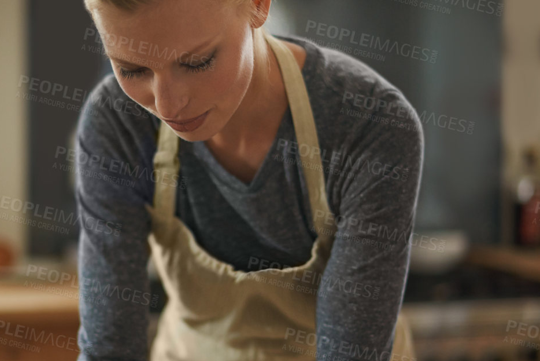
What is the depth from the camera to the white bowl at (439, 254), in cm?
280.3
